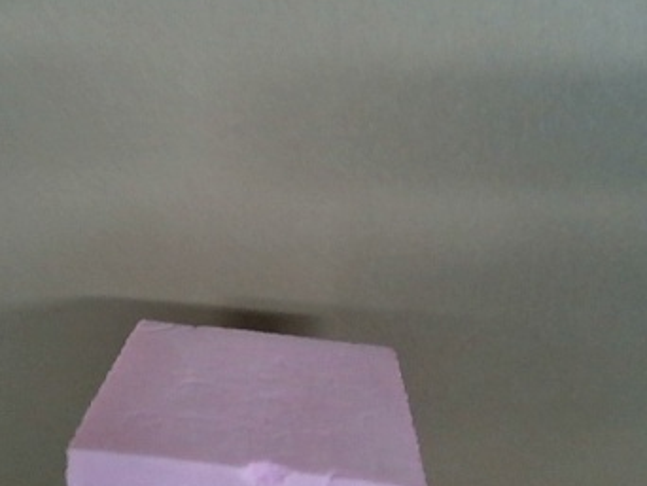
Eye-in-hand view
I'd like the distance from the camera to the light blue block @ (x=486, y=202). can't see any light blue block
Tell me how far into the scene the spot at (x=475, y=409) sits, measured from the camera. 22.6 cm
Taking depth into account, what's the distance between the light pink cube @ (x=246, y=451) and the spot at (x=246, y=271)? 8.1 cm
